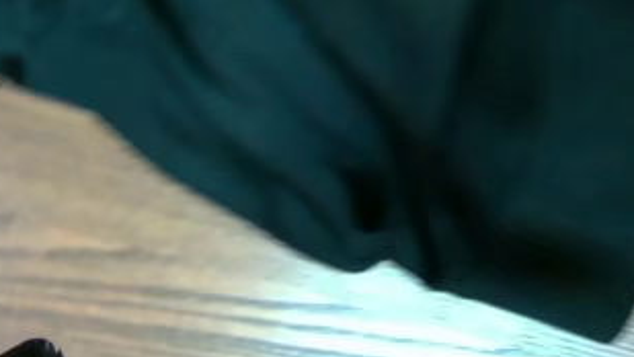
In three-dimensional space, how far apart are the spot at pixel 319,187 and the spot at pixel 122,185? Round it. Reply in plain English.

I'd say 11cm.

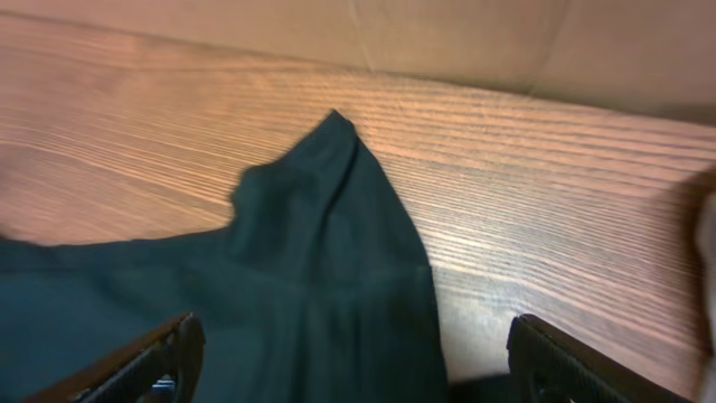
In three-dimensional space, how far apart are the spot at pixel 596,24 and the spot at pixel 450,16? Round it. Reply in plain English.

I'd say 9cm.

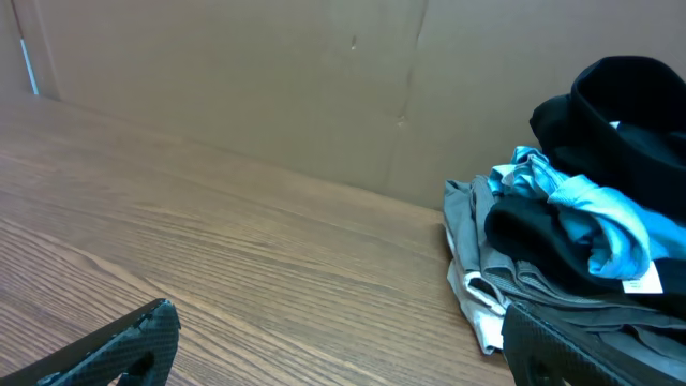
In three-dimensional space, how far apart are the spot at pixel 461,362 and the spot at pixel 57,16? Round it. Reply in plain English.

I'd say 99cm.

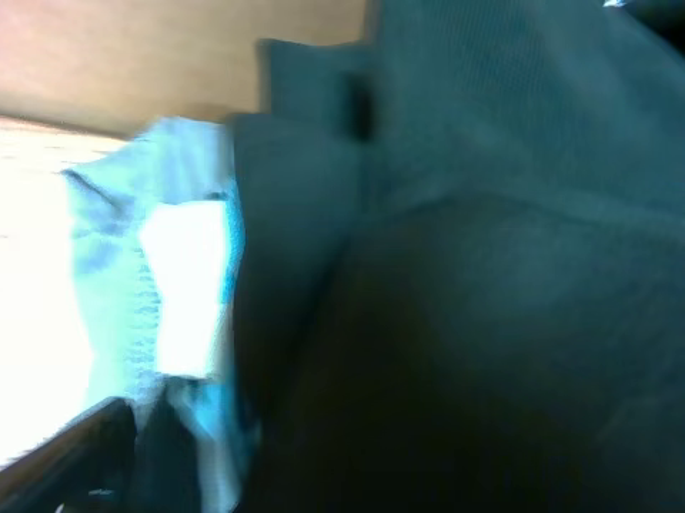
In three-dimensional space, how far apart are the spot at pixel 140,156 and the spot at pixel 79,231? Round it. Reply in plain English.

I'd say 5cm.

